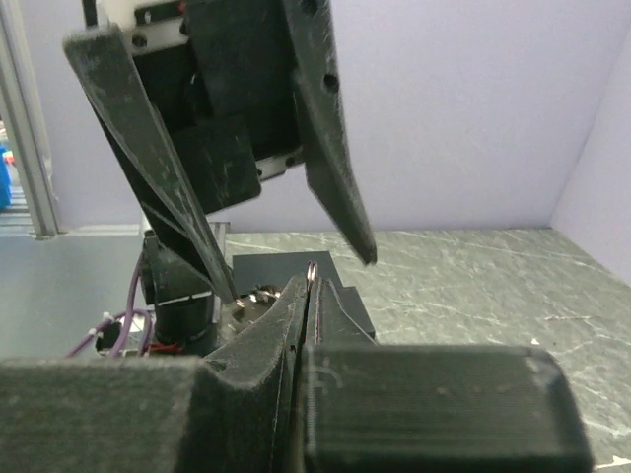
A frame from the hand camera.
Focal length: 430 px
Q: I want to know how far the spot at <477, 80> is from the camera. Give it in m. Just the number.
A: 0.748
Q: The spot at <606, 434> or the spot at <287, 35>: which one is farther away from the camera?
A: spot at <606, 434>
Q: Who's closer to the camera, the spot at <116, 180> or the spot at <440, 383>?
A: spot at <440, 383>
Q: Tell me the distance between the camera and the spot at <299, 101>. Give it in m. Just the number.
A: 0.198
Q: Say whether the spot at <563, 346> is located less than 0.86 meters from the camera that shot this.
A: yes
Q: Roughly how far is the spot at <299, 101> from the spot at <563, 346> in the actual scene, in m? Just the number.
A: 0.574
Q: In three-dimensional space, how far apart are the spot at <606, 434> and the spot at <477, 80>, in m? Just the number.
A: 0.576
